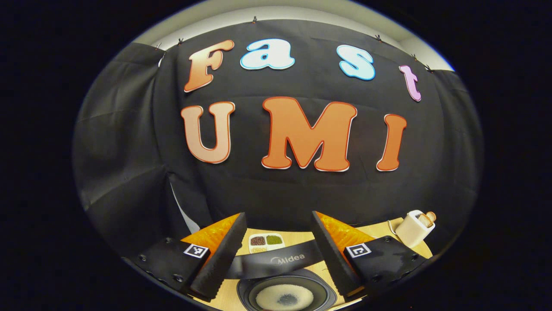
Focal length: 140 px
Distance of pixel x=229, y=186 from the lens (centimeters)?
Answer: Estimated at 64.6 cm.
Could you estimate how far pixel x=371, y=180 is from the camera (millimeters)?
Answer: Around 548 mm.
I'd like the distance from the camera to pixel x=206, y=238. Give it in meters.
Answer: 0.086 m.
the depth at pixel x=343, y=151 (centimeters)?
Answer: 52.5 cm from the camera.
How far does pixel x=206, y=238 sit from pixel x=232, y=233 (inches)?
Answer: Just about 1.0 in.
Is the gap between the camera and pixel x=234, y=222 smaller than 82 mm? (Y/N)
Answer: N
